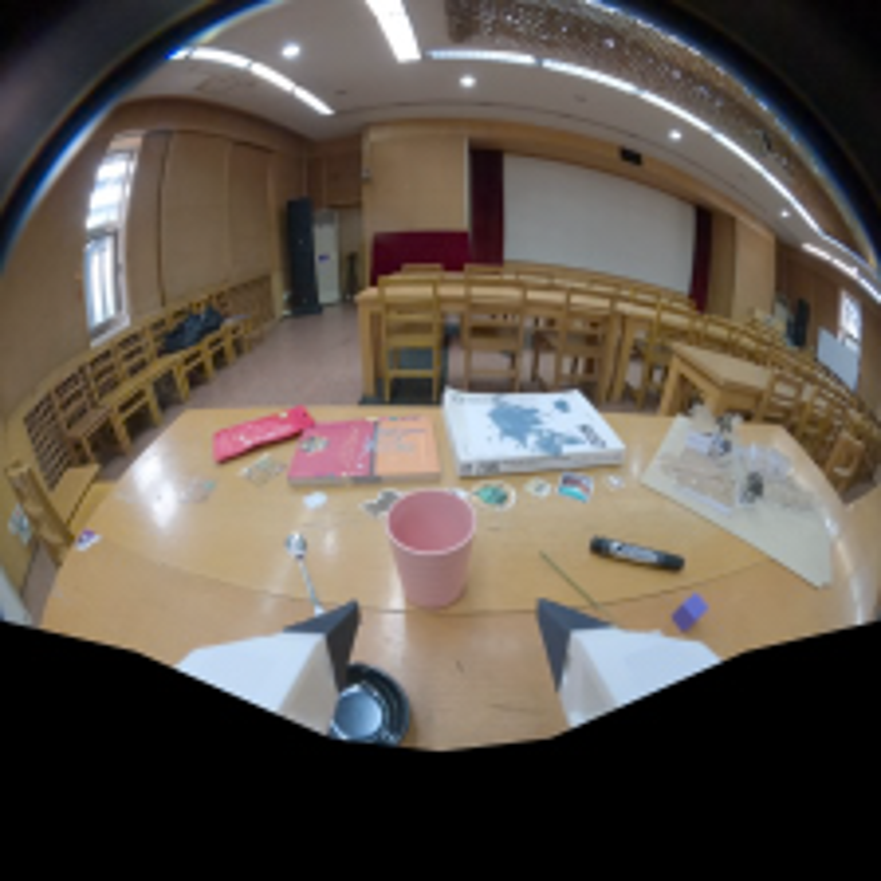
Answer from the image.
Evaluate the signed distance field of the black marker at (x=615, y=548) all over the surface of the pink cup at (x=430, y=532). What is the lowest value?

about 6 inches

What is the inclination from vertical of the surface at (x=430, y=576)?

about 4°

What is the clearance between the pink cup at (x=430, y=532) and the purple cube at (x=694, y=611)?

about 9 inches

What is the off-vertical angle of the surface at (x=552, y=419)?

about 89°

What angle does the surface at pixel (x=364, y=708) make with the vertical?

about 89°

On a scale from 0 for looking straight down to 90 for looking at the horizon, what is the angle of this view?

about 57°

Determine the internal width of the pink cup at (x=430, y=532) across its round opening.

about 3 inches

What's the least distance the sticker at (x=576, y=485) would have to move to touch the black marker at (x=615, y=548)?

about 4 inches

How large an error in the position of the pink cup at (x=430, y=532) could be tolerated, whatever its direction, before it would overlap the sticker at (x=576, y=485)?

about 8 inches

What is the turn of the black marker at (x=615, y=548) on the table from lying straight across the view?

about 24°

